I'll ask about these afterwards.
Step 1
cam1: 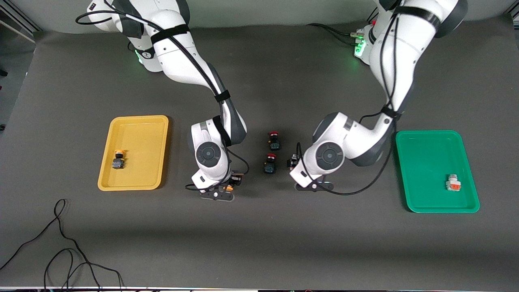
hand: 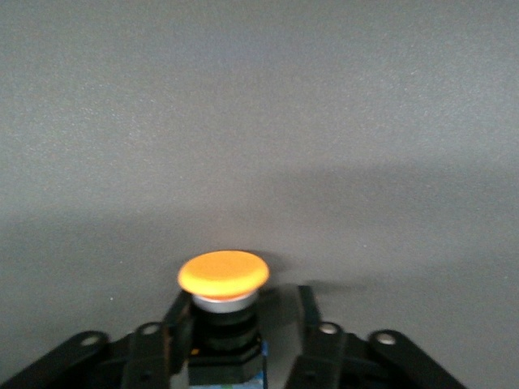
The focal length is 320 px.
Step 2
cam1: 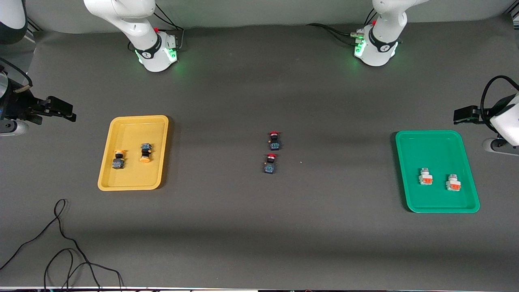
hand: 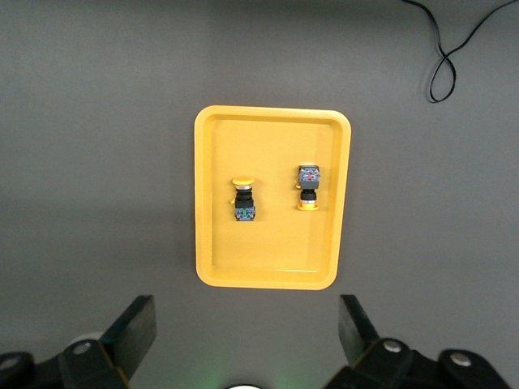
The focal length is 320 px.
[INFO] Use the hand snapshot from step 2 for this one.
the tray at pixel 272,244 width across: 26.7 cm
